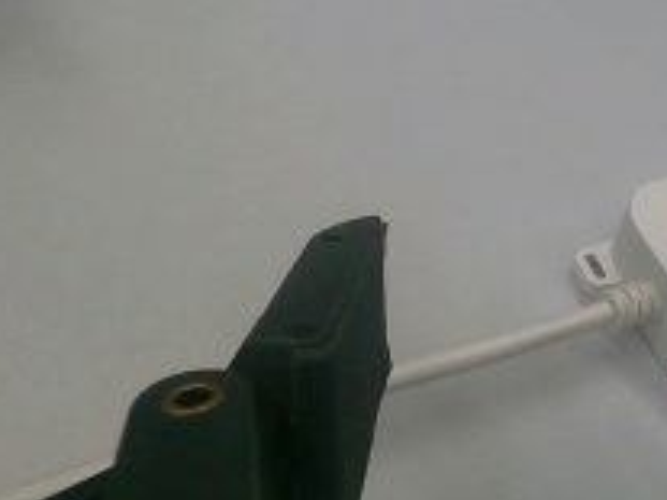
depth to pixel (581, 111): 11.1in.
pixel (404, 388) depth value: 7.6in.
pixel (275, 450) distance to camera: 3.0in.
